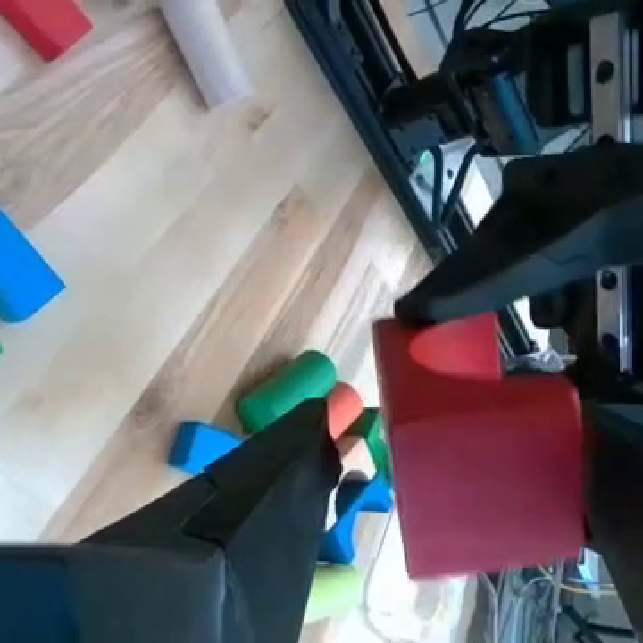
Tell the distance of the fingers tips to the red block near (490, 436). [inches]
roughly 0.6 inches
